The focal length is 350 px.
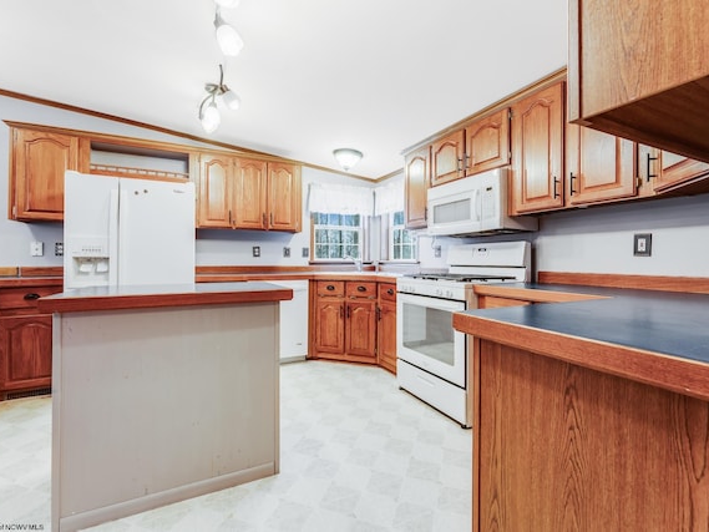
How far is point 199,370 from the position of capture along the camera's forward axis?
1.53m

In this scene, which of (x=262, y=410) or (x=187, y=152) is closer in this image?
(x=262, y=410)

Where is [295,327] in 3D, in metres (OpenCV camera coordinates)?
(-0.58, 0.60, 3.48)

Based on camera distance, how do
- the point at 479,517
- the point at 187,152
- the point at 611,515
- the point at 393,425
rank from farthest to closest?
1. the point at 187,152
2. the point at 393,425
3. the point at 479,517
4. the point at 611,515

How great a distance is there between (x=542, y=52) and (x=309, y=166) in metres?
2.73

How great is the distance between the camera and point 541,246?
2449 mm

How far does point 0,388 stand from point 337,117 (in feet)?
10.6

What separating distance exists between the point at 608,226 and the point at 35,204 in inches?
163

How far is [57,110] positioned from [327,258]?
288 centimetres

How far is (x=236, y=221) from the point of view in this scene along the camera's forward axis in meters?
3.53

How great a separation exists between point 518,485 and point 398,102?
2.51m

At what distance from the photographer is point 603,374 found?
0.62m

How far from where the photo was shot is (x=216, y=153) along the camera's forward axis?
3.44m

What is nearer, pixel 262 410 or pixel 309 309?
pixel 262 410

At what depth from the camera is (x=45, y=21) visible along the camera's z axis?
85.5 inches

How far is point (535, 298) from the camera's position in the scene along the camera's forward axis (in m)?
1.81

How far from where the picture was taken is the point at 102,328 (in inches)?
54.5

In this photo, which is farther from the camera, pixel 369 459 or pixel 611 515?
pixel 369 459

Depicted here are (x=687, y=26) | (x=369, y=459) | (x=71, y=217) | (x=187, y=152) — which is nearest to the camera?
(x=687, y=26)

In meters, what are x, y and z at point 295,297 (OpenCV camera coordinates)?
(-0.58, 0.31, 3.50)

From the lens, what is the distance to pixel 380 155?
3.66 metres

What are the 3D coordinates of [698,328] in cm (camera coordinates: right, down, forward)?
(64, 12, 64)

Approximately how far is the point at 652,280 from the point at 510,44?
1.46 m
